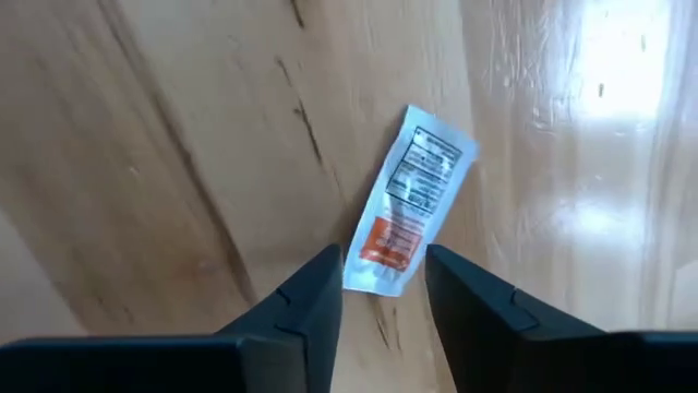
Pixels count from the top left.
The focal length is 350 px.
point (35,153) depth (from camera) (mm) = 81
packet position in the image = (409,202)
